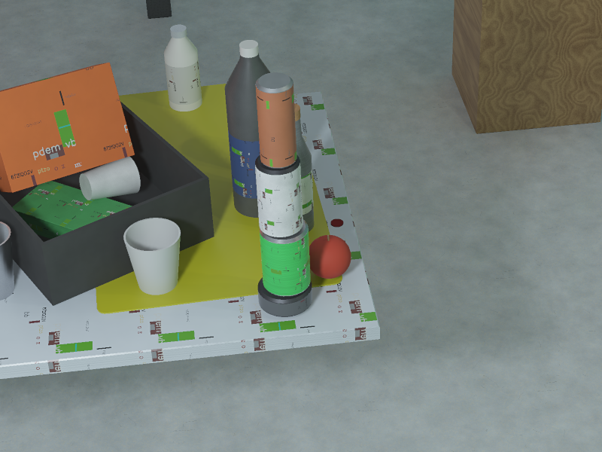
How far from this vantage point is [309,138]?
2.523m

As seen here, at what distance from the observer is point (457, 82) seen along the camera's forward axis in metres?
3.995

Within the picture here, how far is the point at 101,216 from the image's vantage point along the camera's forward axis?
227.4 cm

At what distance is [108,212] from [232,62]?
1.955m

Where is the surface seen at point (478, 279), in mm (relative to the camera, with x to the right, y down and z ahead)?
(428, 128, 3288)

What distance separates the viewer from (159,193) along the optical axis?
94.05 inches

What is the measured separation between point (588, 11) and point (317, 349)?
4.021ft

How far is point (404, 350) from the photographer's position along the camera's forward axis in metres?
3.092

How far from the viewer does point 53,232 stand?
227.7 centimetres

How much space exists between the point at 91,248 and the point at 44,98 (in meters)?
0.279

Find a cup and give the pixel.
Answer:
[110,180]

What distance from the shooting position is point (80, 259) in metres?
2.141

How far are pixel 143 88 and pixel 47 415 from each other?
1.378m

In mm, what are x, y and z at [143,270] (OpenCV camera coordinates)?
(-247, 69, 2132)

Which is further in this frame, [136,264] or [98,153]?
[98,153]

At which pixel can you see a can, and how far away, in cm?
[279, 199], 198.7 cm

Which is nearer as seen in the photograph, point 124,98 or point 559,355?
point 124,98

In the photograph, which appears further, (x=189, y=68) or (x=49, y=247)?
(x=189, y=68)

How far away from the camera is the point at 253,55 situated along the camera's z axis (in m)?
2.171
